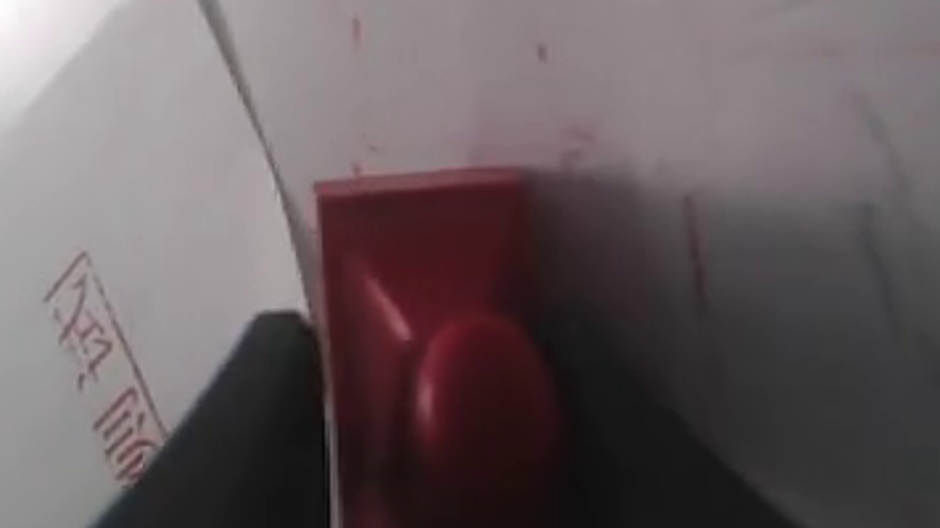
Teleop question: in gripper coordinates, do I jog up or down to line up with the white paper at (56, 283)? Down.
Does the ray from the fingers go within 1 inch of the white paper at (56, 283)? No.
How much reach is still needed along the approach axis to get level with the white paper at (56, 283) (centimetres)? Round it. About 7 centimetres.
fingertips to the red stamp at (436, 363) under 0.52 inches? No.
